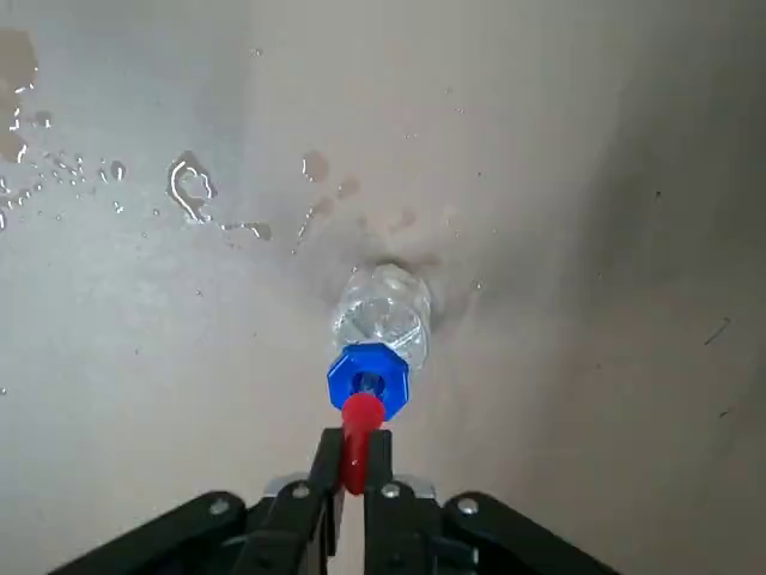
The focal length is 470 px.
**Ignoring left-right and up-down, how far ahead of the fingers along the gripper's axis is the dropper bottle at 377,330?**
0.08 metres

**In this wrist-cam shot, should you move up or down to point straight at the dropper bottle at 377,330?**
Up

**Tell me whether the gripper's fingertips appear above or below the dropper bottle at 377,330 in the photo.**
Below

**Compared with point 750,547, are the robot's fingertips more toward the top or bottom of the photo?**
Top

